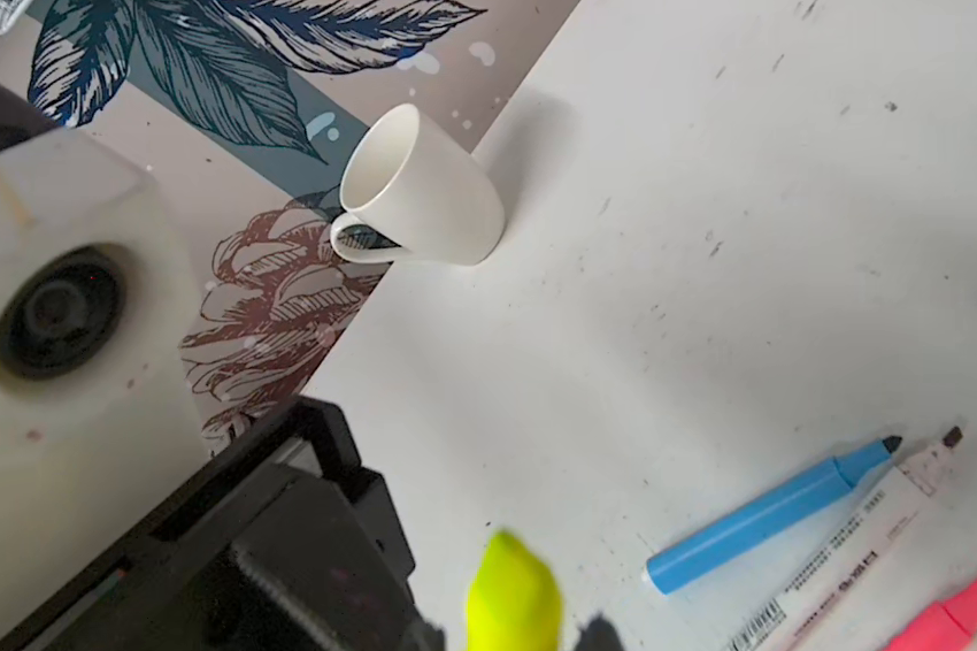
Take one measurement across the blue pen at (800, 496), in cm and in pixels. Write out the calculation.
Actual span ≈ 11.8 cm
Endpoints: (650, 580), (902, 440)
Span in the image = √((902 - 650)² + (580 - 440)²) = 288 px
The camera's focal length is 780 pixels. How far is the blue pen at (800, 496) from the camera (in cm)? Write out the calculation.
Distance from the camera = focal length · actual span / span in the image = 780 · 11.8 / 288 = 32.0 cm
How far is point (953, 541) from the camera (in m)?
0.28
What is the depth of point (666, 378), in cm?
40.4
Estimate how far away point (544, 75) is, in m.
0.64
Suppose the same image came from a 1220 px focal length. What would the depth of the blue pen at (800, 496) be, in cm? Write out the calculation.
Distance from the camera = focal length · actual span / span in the image = 1220 · 11.8 / 288 = 50.0 cm
